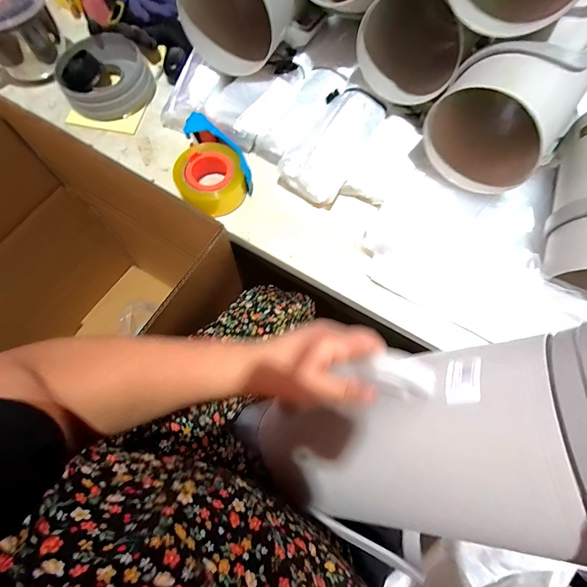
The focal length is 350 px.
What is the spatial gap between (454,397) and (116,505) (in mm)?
238

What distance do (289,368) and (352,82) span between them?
56.4 cm

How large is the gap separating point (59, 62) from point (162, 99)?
0.528ft

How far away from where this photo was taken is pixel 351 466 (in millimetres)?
322

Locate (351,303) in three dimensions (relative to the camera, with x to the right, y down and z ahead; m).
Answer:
(0.091, 0.016, 0.553)

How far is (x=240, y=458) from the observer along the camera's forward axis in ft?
1.326

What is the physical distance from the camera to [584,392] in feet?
0.693

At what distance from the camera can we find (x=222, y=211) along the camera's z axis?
0.574 meters

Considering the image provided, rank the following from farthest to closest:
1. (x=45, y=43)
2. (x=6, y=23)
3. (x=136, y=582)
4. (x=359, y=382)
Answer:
(x=45, y=43)
(x=6, y=23)
(x=359, y=382)
(x=136, y=582)

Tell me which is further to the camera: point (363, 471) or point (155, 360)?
point (363, 471)

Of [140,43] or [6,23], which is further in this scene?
[140,43]

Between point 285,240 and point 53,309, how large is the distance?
769 millimetres

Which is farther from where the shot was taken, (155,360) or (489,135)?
(489,135)

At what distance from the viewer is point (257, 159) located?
2.030ft

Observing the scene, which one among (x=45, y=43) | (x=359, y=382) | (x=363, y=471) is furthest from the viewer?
(x=45, y=43)

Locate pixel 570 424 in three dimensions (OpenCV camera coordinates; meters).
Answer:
(0.163, 0.078, 0.209)

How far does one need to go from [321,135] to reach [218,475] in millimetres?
498

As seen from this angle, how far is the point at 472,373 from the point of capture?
26.8 cm

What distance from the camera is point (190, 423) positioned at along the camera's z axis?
0.441 m

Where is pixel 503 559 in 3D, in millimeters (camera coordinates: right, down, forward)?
(299, 380, 505)

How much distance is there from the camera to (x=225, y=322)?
1.654 feet

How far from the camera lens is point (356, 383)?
287 millimetres

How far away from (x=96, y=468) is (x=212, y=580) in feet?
0.347
